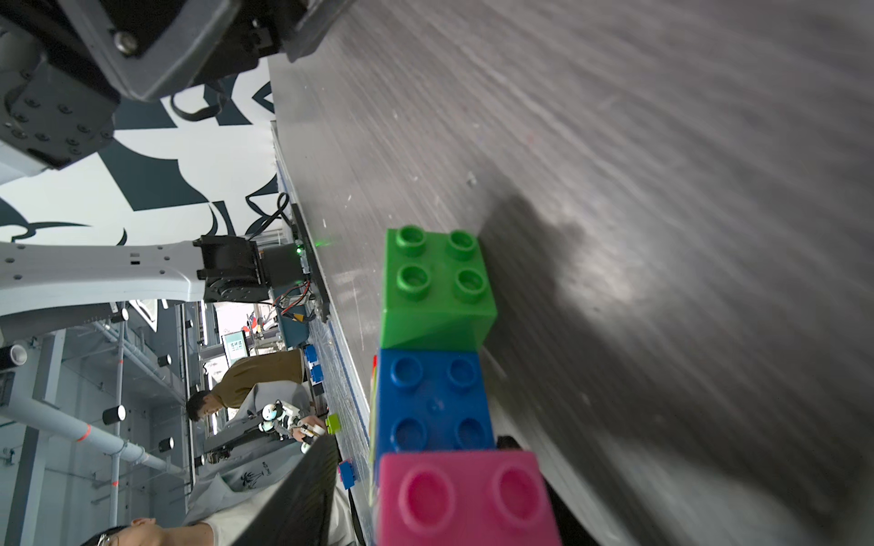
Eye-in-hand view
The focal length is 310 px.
The blue brick located at (432, 406) lies roughly 1 inch from the fingertips.
Right now, the green brick located at (438, 300) is 2 inches from the gripper tips.
